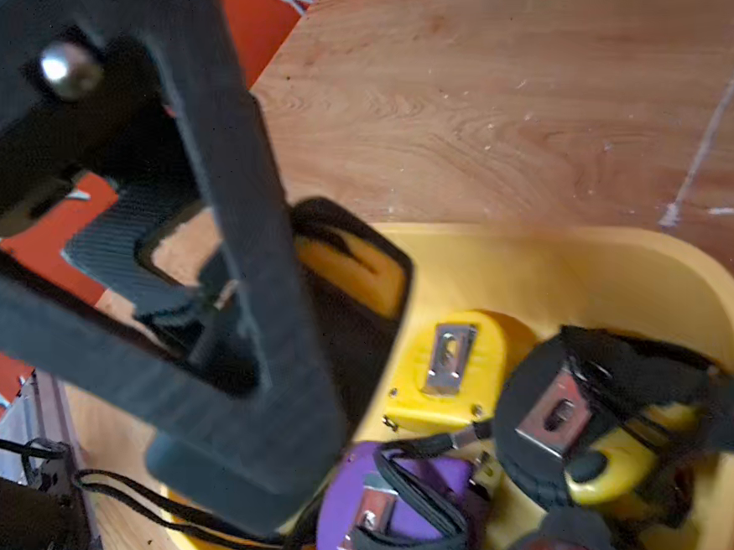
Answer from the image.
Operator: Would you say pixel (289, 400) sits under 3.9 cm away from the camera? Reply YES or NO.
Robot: NO
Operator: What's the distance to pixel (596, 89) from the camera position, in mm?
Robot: Roughly 328 mm.
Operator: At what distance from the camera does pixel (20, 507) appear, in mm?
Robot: Maybe 408 mm.
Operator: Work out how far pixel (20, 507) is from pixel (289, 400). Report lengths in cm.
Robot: About 43.3 cm apart.
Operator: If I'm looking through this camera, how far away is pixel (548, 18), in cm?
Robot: Close to 39.4 cm.
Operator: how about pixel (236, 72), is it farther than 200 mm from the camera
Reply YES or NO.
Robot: NO
